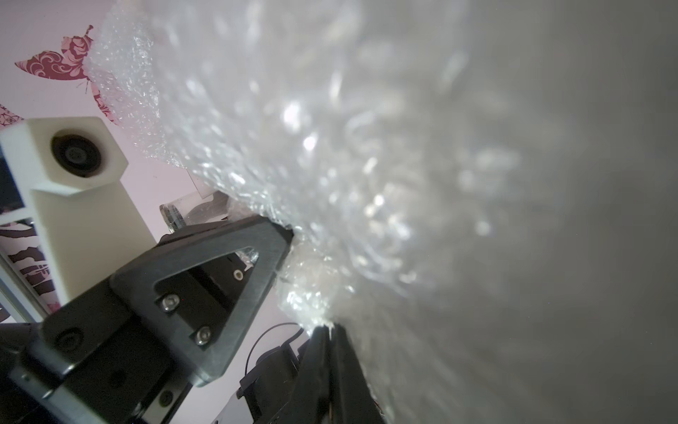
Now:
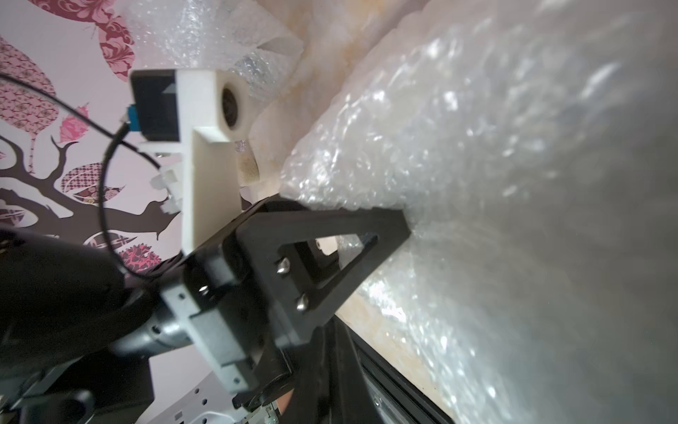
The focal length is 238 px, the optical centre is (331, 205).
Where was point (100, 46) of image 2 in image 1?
[94, 99]
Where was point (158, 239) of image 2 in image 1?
hidden
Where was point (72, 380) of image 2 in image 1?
out of view
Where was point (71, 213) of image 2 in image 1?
hidden
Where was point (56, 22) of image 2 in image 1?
[55, 88]
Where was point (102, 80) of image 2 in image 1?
hidden
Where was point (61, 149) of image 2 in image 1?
hidden
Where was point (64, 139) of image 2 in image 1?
hidden
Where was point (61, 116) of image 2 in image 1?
hidden
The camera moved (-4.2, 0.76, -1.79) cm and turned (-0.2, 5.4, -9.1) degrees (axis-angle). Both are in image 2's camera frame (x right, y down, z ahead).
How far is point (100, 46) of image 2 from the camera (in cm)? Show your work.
Match in image 1: (94, 99)
Lens distortion: small, but non-square pixels can throw off triangulation
Depth by eye ≈ 47.4 cm
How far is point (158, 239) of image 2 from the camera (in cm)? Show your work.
Match in image 1: hidden, so can't triangulate
Depth by eye ≈ 55.4 cm
